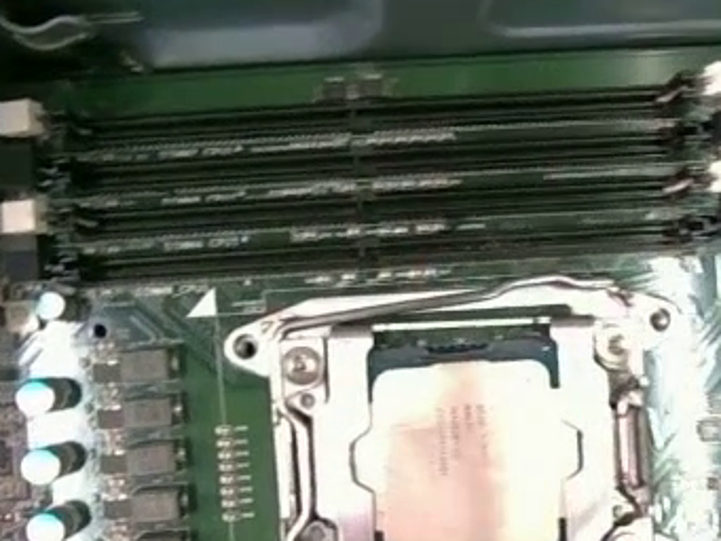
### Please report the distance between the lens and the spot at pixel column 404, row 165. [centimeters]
roughly 19.3 cm

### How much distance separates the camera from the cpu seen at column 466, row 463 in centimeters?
roughly 18.0 cm

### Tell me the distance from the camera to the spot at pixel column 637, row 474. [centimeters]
roughly 18.2 cm

